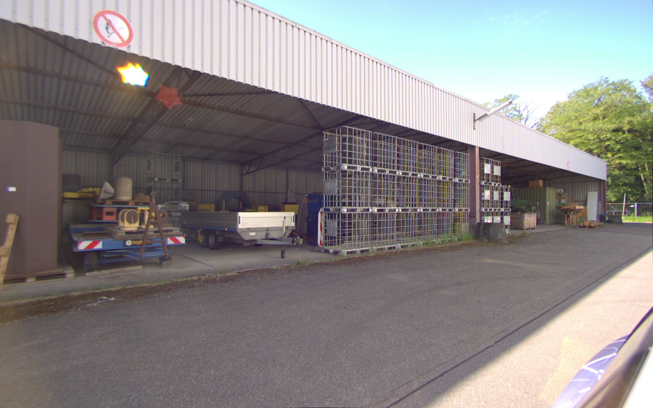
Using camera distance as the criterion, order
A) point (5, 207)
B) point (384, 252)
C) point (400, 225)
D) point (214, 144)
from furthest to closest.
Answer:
point (214, 144) → point (400, 225) → point (384, 252) → point (5, 207)

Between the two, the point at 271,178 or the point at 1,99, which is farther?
the point at 271,178

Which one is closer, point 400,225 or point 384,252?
point 384,252

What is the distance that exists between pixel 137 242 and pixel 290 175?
18970 mm

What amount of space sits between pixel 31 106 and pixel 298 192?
16.4 m

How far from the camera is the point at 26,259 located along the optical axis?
18.7ft

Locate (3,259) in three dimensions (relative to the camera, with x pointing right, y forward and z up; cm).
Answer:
(-510, 541, -92)

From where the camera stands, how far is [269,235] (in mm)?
9318

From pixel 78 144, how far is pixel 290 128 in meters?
10.7

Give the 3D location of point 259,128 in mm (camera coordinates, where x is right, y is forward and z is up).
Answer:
(-2989, 16083, 3271)

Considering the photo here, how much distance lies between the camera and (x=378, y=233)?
9.97 metres

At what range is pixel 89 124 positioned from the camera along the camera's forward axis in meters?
14.2

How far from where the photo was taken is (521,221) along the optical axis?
20207mm

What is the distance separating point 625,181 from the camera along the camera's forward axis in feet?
130

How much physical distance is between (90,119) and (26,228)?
9681mm

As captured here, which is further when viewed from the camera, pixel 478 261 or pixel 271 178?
pixel 271 178

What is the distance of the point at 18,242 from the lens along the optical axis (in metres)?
5.68

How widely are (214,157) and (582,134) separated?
44.8 m

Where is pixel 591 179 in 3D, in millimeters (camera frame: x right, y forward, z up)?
(26026, 32596, 1968)

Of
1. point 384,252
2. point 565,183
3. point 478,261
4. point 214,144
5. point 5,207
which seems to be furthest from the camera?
point 565,183

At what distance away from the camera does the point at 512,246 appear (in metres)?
11.7

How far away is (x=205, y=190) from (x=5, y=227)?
15.7m

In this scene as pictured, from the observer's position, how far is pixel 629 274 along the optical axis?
7.22 m
